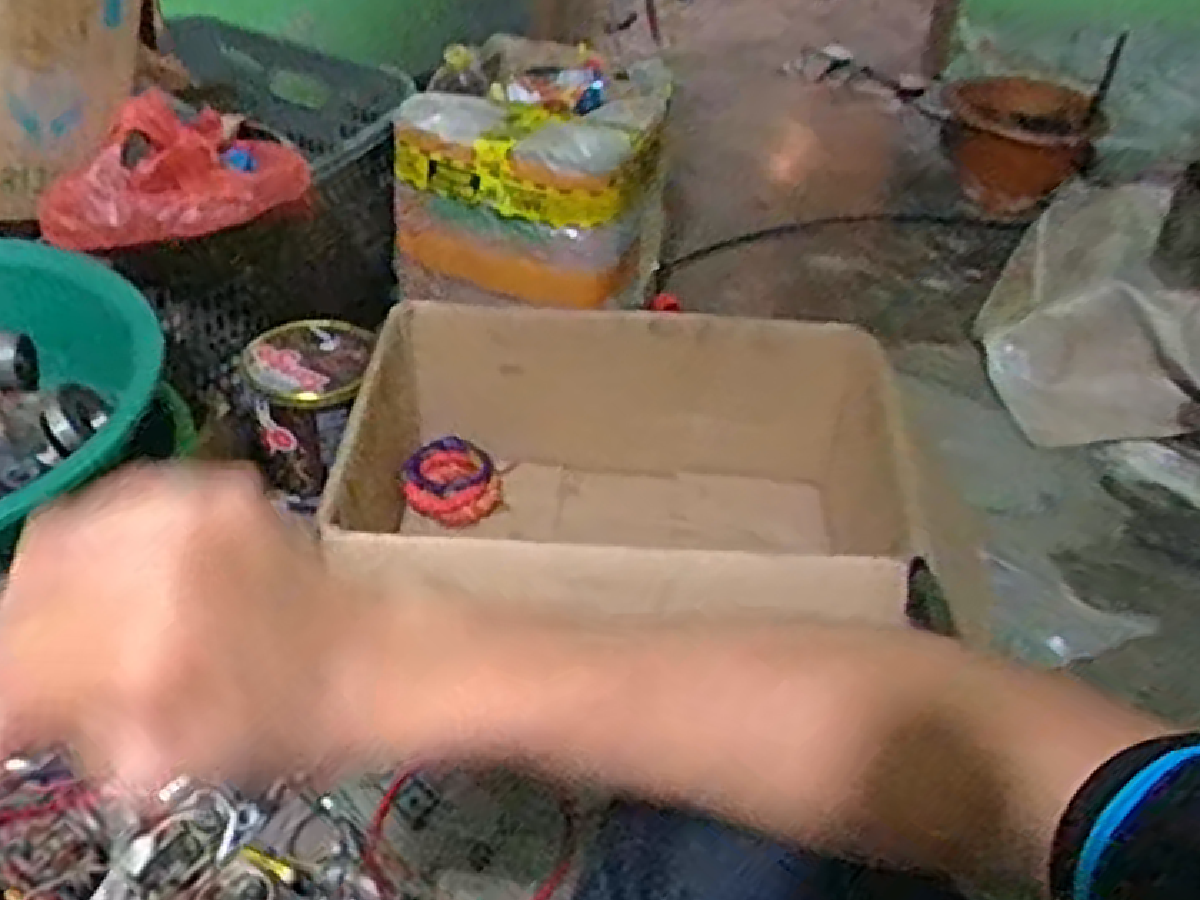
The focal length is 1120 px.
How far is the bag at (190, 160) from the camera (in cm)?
101.9
